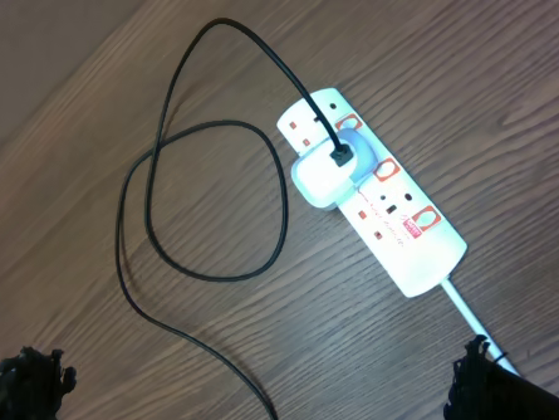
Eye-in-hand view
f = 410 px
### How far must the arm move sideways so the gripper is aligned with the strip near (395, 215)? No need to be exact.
right: 0.11 meters

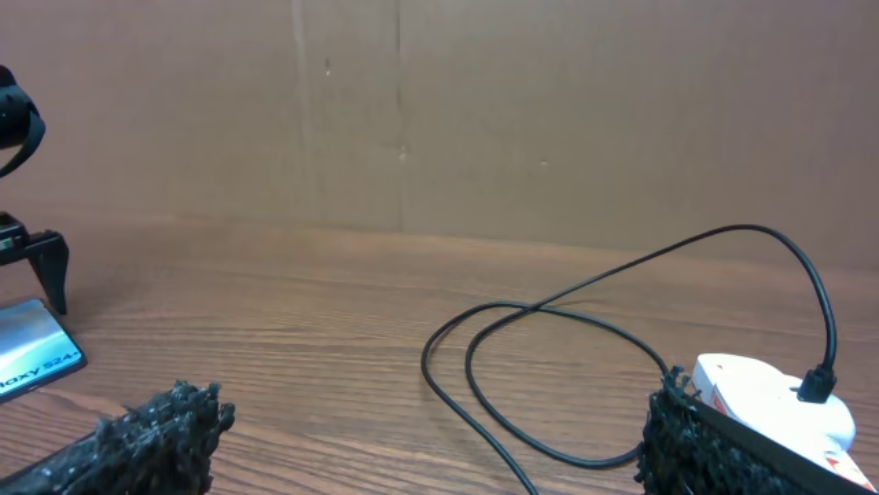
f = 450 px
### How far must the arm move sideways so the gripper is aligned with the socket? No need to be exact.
right: 0.21 meters

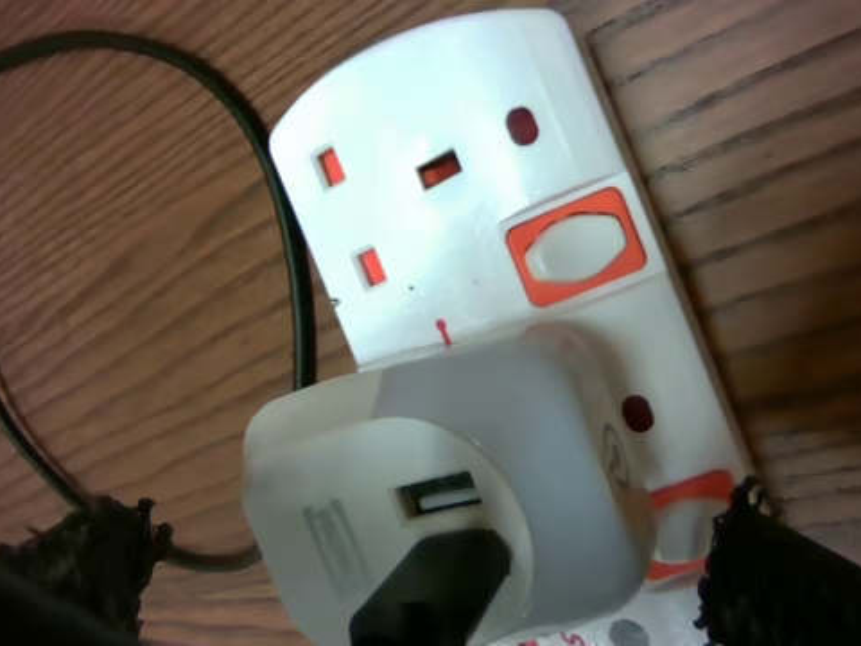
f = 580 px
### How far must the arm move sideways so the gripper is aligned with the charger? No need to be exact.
right: 0.02 meters

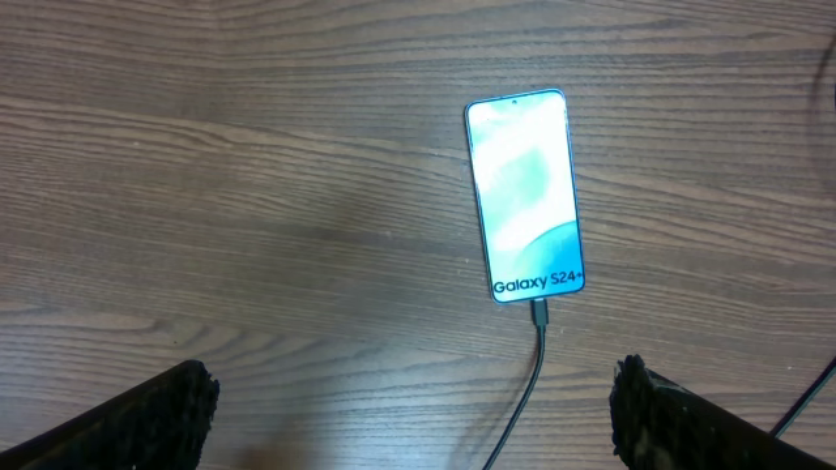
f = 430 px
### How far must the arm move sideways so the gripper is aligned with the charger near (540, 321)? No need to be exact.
right: 0.10 meters

